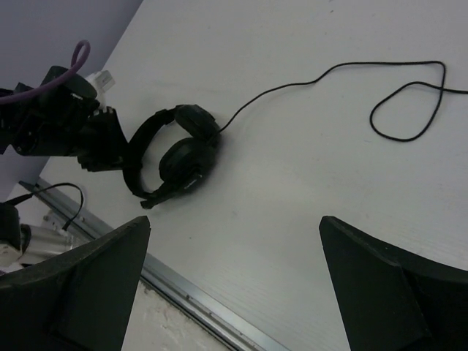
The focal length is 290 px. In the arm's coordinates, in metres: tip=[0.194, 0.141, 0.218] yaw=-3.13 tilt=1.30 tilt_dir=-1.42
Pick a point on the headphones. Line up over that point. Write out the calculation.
Headphones: pixel (189, 160)
Spot straight below the gripper: (325, 270)
Gap right in the picture ≈ -0.159 m
Gap up in the picture ≈ 0.155 m
Picture right, in the arm's axes = (cos(yaw), sin(yaw)) = (cos(-3.13), sin(-3.13)) = (-1.000, -0.012)
Picture up, in the arm's axes = (-sin(yaw), cos(yaw)) = (0.012, -1.000)
Move = gap right * picture right + gap up * picture up = -0.159 * (-1.000, -0.012) + 0.155 * (0.012, -1.000) = (0.161, -0.153) m
Target = tip + move = (0.194, 0.141) + (0.161, -0.153) = (0.355, -0.012) m
Length of the move = sqrt(0.161^2 + (-0.153)^2) = 0.222 m
Already lined up (within 0.02 m)? 0.222 >= 0.02, so no
